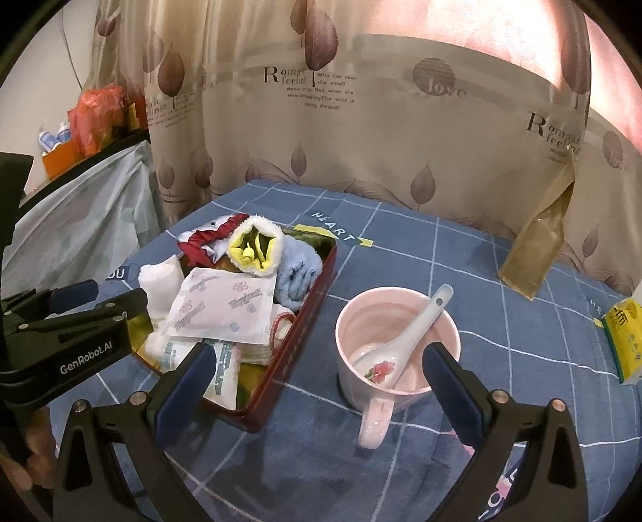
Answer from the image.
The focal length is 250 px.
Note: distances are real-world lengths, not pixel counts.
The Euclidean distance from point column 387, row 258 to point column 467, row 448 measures 10.9 inches.
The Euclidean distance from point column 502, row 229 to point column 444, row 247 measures 7.2 inches.
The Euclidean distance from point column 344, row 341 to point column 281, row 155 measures 19.7 inches.
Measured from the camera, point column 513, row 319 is 10.3 inches away.
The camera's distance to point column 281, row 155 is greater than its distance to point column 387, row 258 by 7.2 inches.
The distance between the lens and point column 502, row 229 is 16.3 inches.
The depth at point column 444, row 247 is 15.1 inches.
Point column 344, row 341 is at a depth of 7.4 inches.
